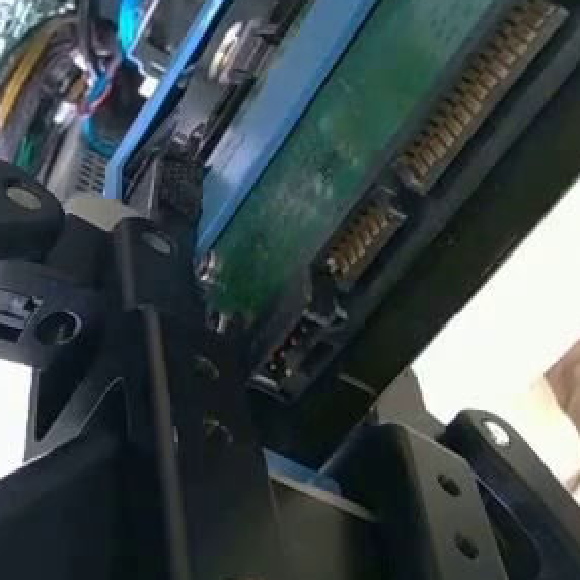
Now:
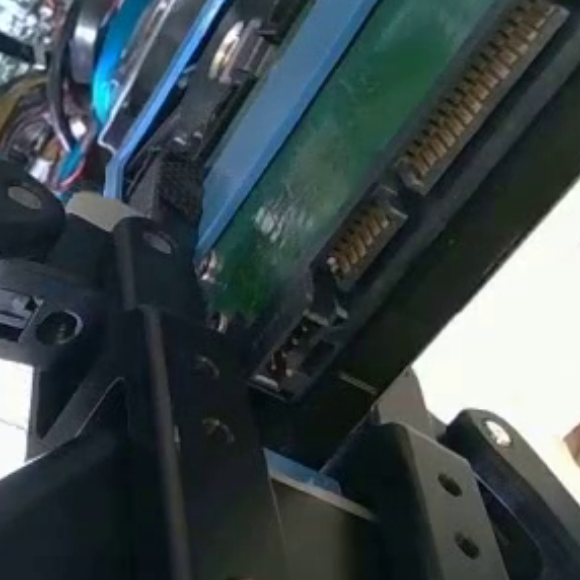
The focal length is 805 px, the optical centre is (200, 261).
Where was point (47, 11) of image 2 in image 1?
out of view
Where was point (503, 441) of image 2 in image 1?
on the gripper
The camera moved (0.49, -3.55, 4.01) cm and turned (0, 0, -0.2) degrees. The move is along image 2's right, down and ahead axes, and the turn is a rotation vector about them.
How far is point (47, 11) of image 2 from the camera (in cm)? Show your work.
Match in image 1: out of view, so can't triangulate
Depth by eye ≈ 34.5 cm
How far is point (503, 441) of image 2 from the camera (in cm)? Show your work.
Match in image 1: it moves with the camera, so can't triangulate
Depth by eye ≈ 11.6 cm
